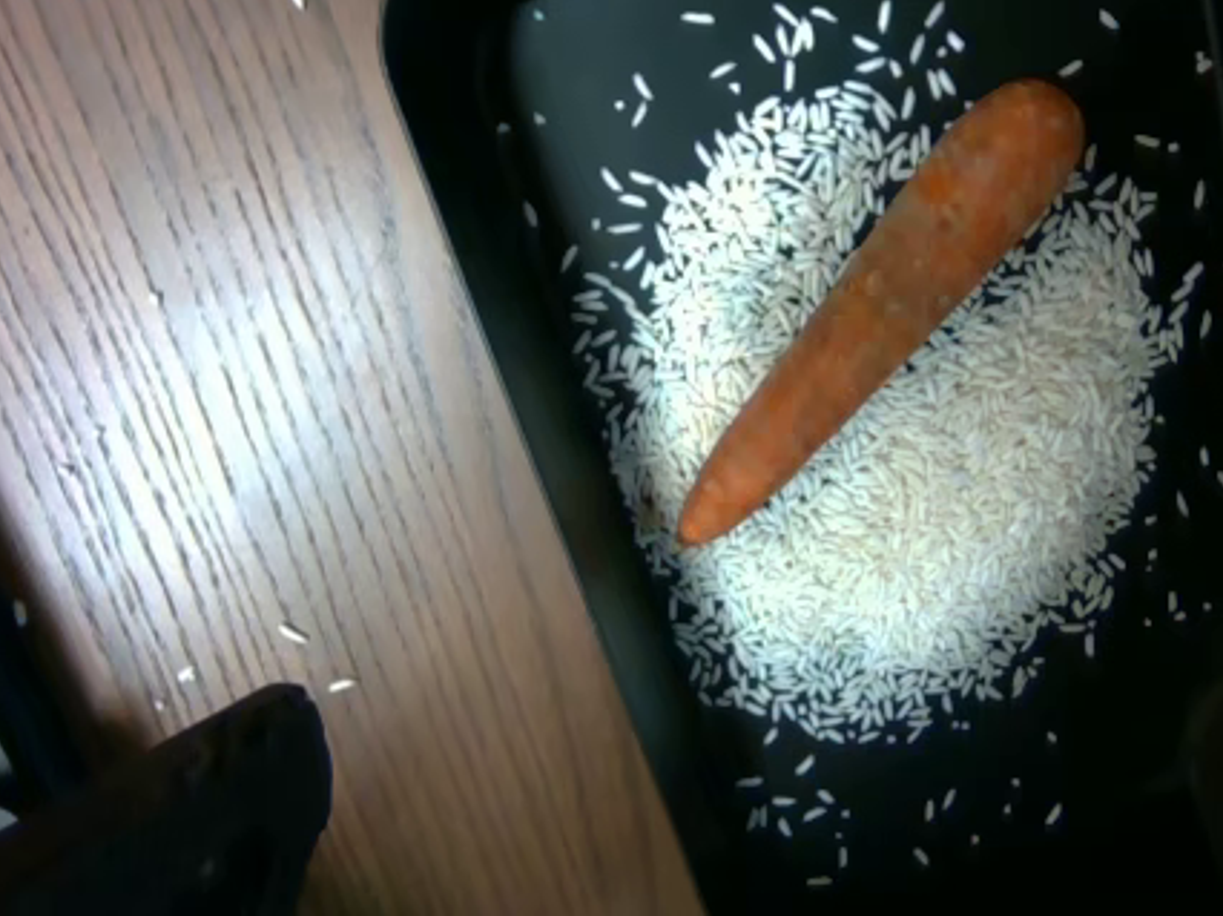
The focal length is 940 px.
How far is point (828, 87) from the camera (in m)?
0.21
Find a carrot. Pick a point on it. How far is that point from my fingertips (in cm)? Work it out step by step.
Where the fingertips would meet: pixel (743, 731), depth ≈ 9.5 cm
Carrot: pixel (980, 193), depth ≈ 19.3 cm
Forward = object depth − fingertip depth = 19.3 − 9.5 = 9.8 cm
Right of the fingertips ≈ 4.8 cm
Down from the fingertips ≈ -7.7 cm
Total distance = √(forward² + right² + down²) = √(9.8² + 4.8² + (-7.7)²) = 13.4 cm
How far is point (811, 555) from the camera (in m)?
0.24
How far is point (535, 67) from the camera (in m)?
0.20
